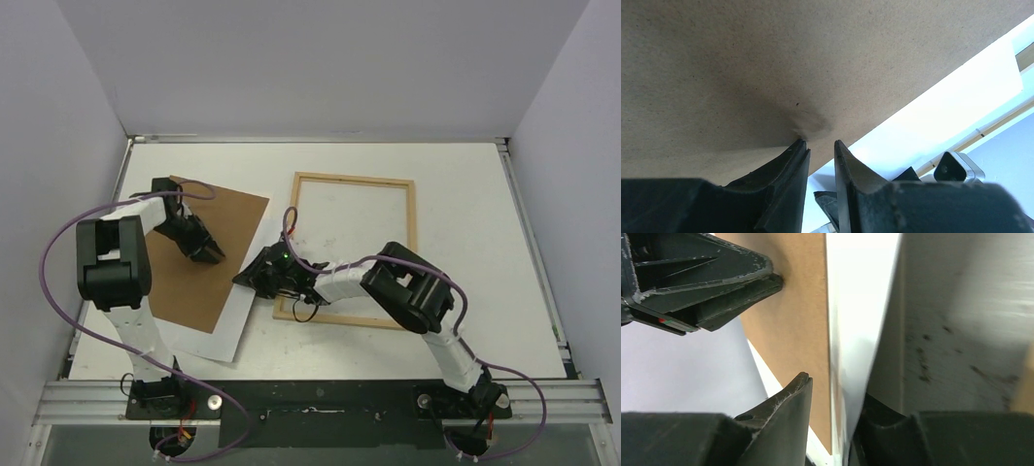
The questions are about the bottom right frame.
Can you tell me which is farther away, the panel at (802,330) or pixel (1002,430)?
The panel at (802,330) is further away.
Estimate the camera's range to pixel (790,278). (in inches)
6.5 in or so.
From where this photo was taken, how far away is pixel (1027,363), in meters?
Depth: 0.057 m.
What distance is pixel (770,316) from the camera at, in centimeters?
It's roughly 25.4 cm from the lens.
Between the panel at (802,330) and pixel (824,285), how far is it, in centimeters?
About 6.3 cm.
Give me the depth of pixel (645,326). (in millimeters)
About 399 mm from the camera.
